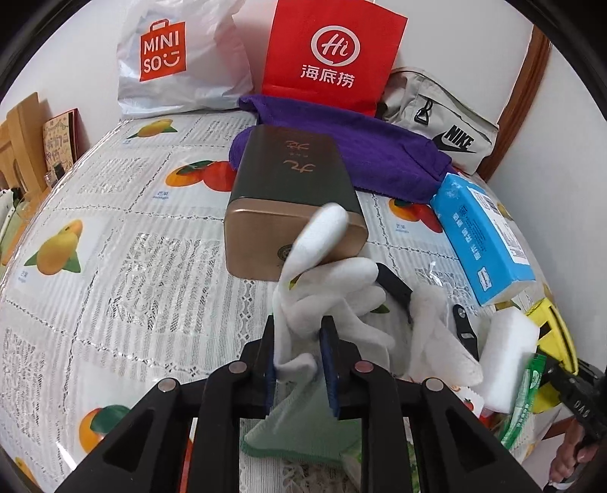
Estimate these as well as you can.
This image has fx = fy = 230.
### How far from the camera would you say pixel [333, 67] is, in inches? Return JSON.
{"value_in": 11.9}

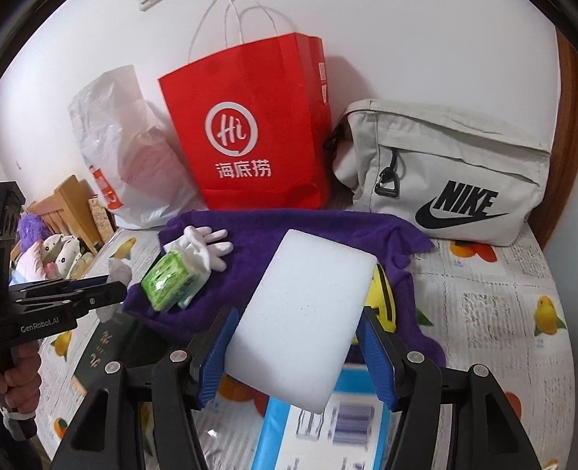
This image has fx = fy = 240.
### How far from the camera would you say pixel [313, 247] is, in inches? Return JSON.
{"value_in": 4.6}

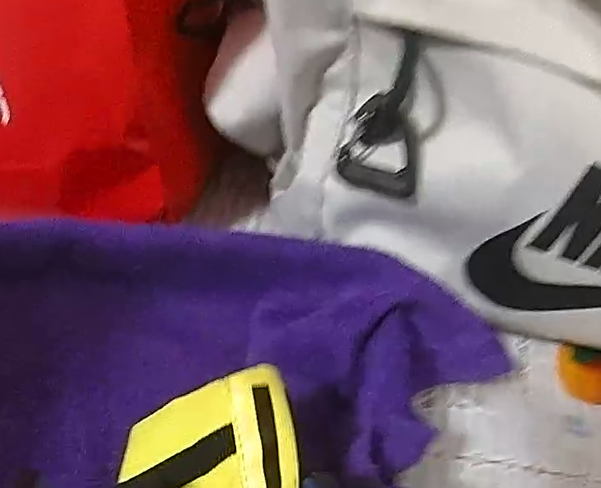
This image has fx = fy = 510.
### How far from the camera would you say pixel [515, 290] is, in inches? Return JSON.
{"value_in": 7.9}

